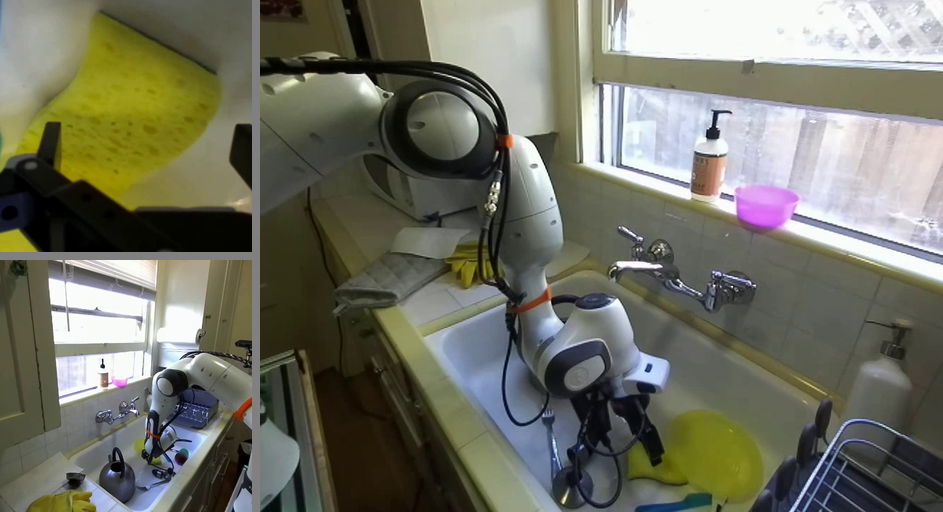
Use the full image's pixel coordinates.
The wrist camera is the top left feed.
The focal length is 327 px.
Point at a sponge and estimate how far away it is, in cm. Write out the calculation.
Location: (130, 106)
Edge pixels: (68, 86), (181, 154)
Size in the image = sqrt((181 - 68)**2 + (154 - 86)**2) = 132 px
True size ~ 6.9 cm
Distance from the camera = focal length * true size / size in the image = 327 * 6.9 / 132 = 17.1 cm
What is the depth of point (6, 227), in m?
0.12
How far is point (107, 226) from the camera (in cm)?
8.0
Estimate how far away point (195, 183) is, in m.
0.21
